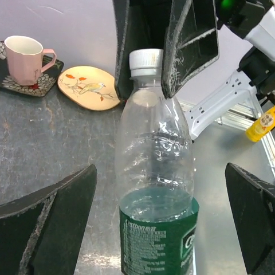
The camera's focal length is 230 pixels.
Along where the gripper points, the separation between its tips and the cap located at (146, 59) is 2.1 in.
